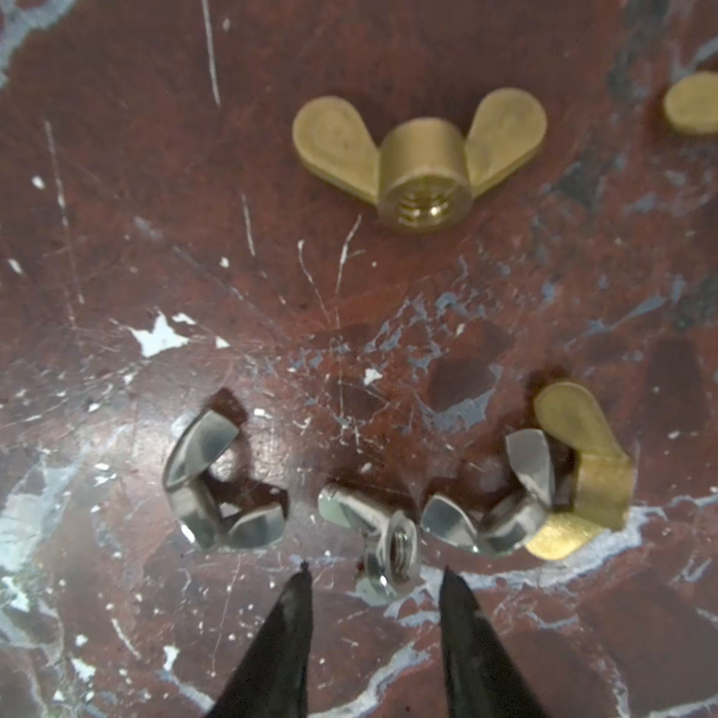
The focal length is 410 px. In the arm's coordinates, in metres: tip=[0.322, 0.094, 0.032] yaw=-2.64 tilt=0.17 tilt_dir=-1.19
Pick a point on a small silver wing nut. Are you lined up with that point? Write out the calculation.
Small silver wing nut: at (381, 547)
Going straight down, the gripper lands at: (365, 559)
Error right in the image ≈ 0.004 m
Error up in the image ≈ 0.003 m
Image right, in the arm's axes = (cos(yaw), sin(yaw)) = (cos(-2.64), sin(-2.64)) = (-0.877, -0.481)
Image up, in the arm's axes = (-sin(yaw), cos(yaw)) = (0.481, -0.877)
Move = error right × image right + error up × image up = 0.004 × (-0.877, -0.481) + 0.003 × (0.481, -0.877) = (-0.002, -0.005) m
New position = tip + move = (0.322, 0.094) + (-0.002, -0.005) = (0.320, 0.089) m
Distance to move = √((-0.002)² + (-0.005)²) = 0.005 m
Lined up (within 0.02 m)? 0.005 < 0.02, so yes
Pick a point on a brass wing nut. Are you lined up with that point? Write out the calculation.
Brass wing nut: at (417, 164)
Going straight down, the gripper lands at: (365, 559)
Error right in the image ≈ 0.008 m
Error up in the image ≈ 0.086 m
Image right, in the arm's axes = (cos(yaw), sin(yaw)) = (cos(-2.64), sin(-2.64)) = (-0.877, -0.481)
Image up, in the arm's axes = (-sin(yaw), cos(yaw)) = (0.481, -0.877)
Move = error right × image right + error up × image up = 0.008 × (-0.877, -0.481) + 0.086 × (0.481, -0.877) = (0.034, -0.079) m
New position = tip + move = (0.322, 0.094) + (0.034, -0.079) = (0.356, 0.015) m
Distance to move = √(0.034² + (-0.079)²) = 0.086 m
Lined up (within 0.02 m)? 0.086 ≥ 0.02, so no
